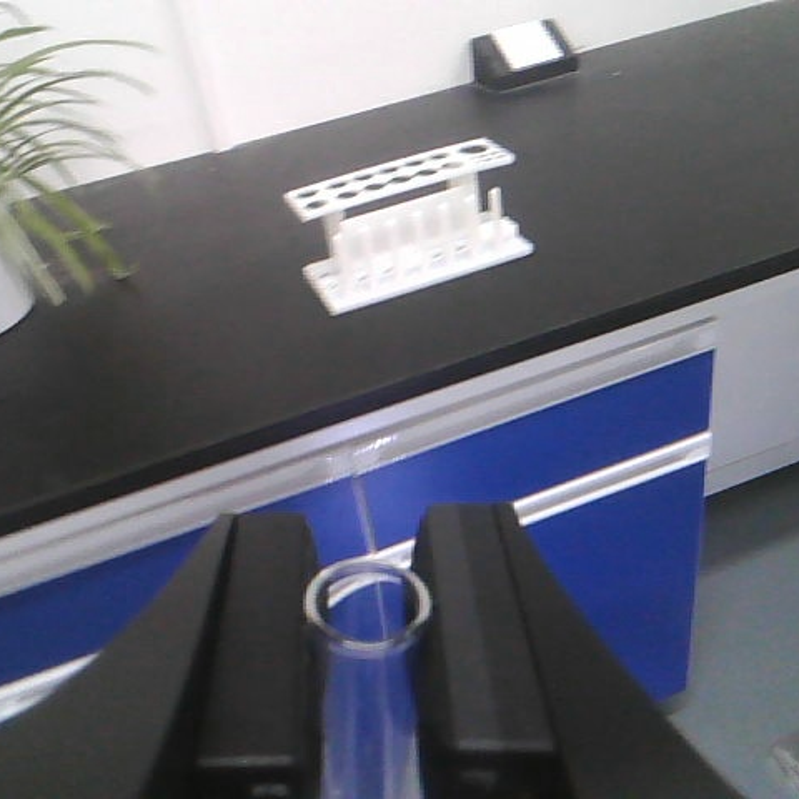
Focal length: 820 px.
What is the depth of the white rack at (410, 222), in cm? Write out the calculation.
Physical size: about 13.1 cm
Endpoints: (393, 161), (429, 286)
Size in the image = sqrt((429 - 393)^2 + (286 - 161)^2) = 130 px
Depth = focal length * physical size / size in the image = 820 * 13.1 / 130 = 82.6 cm
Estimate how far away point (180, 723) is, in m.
0.073
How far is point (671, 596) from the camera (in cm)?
102.1
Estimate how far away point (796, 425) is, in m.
1.543
